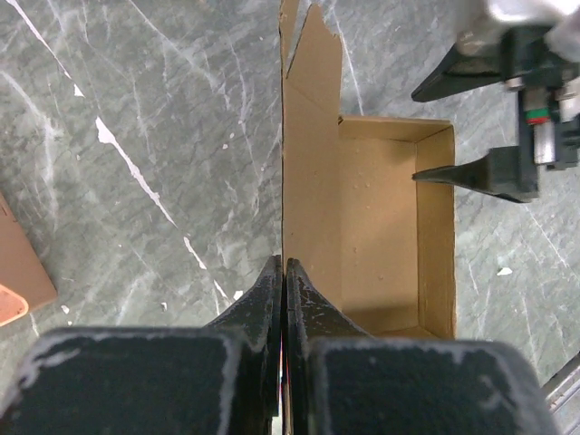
Seen from the camera, of point column 115, row 280 and point column 341, row 32 the further one is point column 341, row 32.
In terms of distance to the camera, between point column 404, row 275 and point column 161, row 307 the larger belongs to point column 404, row 275.
Along the camera's viewing axis, point column 183, row 98 is 284 millimeters out.
